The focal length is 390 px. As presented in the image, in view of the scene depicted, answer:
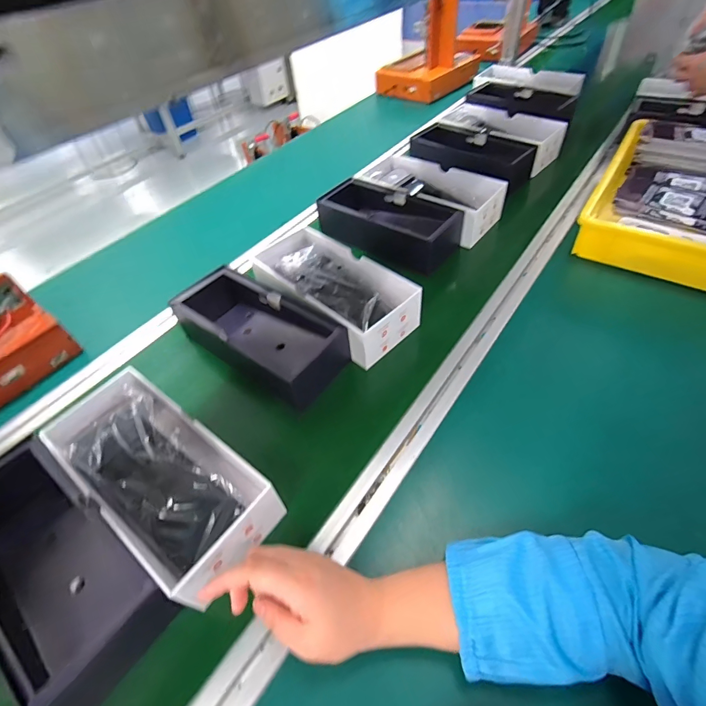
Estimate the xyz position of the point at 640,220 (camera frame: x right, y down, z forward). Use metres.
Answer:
(0.508, -0.234, 0.689)

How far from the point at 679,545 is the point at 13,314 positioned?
86.0 centimetres

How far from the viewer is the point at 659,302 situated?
563 mm

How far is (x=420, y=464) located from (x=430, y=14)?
1.24m

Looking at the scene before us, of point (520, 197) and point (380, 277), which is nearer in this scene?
point (380, 277)

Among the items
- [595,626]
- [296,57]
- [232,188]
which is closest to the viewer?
[595,626]

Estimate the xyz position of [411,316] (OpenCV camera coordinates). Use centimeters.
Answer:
(8.4, -5.2, 56.0)

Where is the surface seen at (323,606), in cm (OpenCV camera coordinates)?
(-2.3, 20.0, 30.7)

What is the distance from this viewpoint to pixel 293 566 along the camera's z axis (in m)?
0.32

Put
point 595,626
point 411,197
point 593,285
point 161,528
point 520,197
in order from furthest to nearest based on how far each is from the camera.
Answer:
point 520,197, point 411,197, point 593,285, point 161,528, point 595,626

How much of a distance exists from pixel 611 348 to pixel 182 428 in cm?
56.6

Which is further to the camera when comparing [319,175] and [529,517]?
[319,175]

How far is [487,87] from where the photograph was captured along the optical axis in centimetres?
104.3

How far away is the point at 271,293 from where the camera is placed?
0.58 m

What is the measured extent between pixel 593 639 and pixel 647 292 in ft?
1.61

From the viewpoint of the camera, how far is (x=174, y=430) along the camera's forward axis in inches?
18.34

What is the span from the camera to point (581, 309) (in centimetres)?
55.6

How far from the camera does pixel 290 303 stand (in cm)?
56.1

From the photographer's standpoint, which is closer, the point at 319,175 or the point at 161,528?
the point at 161,528

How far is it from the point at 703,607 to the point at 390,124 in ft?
4.46

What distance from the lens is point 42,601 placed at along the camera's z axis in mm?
366

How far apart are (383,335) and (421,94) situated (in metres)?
1.01

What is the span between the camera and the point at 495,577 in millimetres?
317
